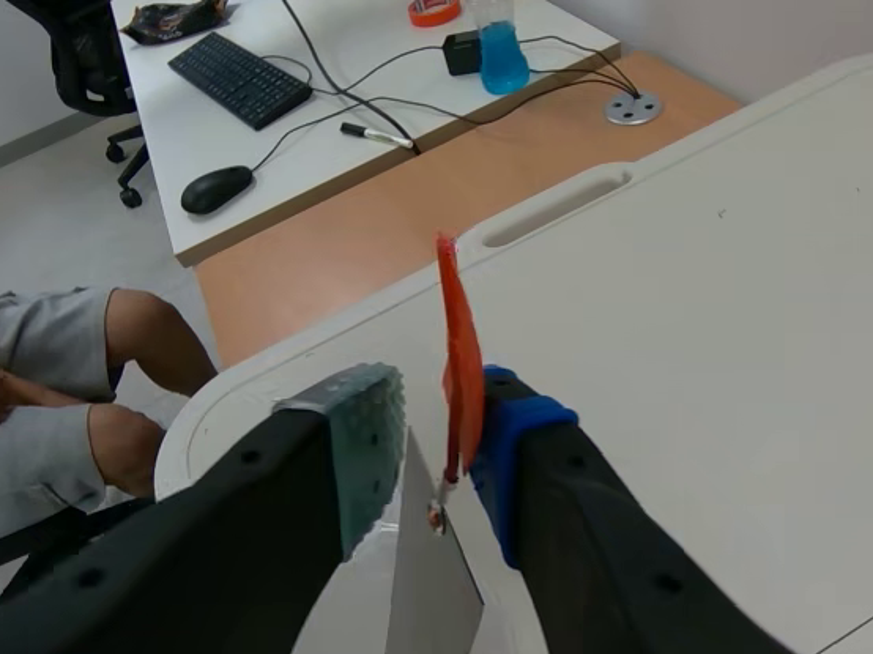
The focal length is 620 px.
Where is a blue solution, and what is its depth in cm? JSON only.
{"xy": [505, 71], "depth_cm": 85.3}
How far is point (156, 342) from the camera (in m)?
1.094
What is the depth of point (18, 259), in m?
2.243
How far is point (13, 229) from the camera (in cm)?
237.4
